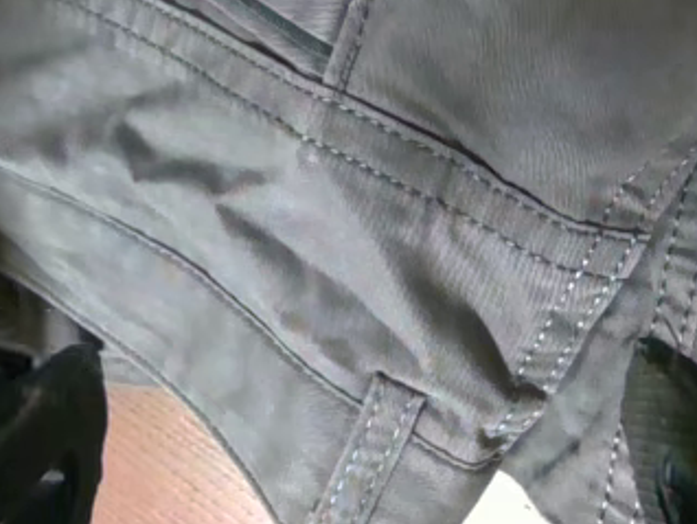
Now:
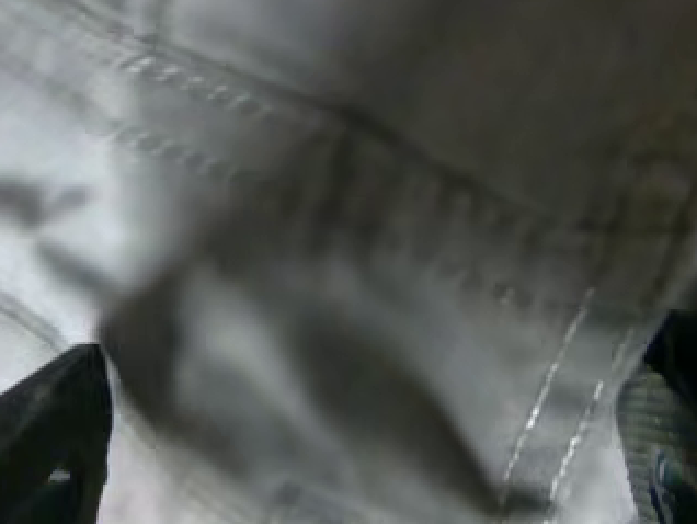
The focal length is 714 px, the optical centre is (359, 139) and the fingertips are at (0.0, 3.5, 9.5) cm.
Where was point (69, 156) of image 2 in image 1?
[251, 150]
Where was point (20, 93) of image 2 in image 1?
[218, 104]
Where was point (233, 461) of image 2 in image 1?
[342, 357]
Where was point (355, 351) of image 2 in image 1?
[445, 291]
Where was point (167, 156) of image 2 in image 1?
[335, 159]
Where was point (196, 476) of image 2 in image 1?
[314, 367]
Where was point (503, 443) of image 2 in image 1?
[521, 352]
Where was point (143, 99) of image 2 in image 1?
[325, 123]
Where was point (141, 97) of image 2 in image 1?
[324, 122]
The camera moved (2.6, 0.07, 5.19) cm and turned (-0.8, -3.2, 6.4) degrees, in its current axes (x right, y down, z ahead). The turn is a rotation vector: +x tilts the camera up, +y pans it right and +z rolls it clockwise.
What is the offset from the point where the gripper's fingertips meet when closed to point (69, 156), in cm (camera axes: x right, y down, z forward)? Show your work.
Match in image 1: (251, 150)
Lens distortion: small
With the camera's turn undone = (251, 150) rotated by (0.8, 3.2, -6.4) degrees = (293, 150)
Parallax in x = 293 - 69 = 224 px
Pixels from centre = 293 - 359 = -66 px
Depth = (focal length * move right - pixels from centre * move ahead) / parallax = (714 * 2.6 - (-66) * 5.19) / 224 = (1856.4 - (-342.54)) / 224 = 2198.94 / 224 = 9.8 cm
Right of the camera = (x - centre x) * depth / focal length = (69 - 359) * 9.8 / 714 = -4.0 cm
Down from the camera = (y - centre y) * depth / focal length = (156 - 139) * 9.8 / 714 = 0.2 cm
Offset = (right, down, depth) - fingertips = (-4.0, 0.2, 9.8) - (0.0, 3.5, 9.5) = (-4.0, -3.3, 0.3) cm
Between the fingers? no
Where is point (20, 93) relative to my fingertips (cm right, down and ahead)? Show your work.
Match in image 1: (218, 104)
Lens distortion: small
With the camera's turn undone = (218, 104) rotated by (0.8, 3.2, -6.4) degrees = (255, 108)
Parallax in x = 255 - 20 = 235 px
Pixels from centre = 255 - 359 = -104 px
Depth = (focal length * move right - pixels from centre * move ahead) / parallax = (714 * 2.6 - (-104) * 5.19) / 235 = (1856.4 - (-539.76)) / 235 = 2396.16 / 235 = 10.2 cm
Right of the camera = (x - centre x) * depth / focal length = (20 - 359) * 10.2 / 714 = -4.8 cm
Down from the camera = (y - centre y) * depth / focal length = (93 - 139) * 10.2 / 714 = -0.7 cm
Offset = (right, down, depth) - fingertips = (-4.8, -0.7, 10.2) - (0.0, 3.5, 9.5) = (-4.8, -4.2, 0.7) cm
Between the fingers? no
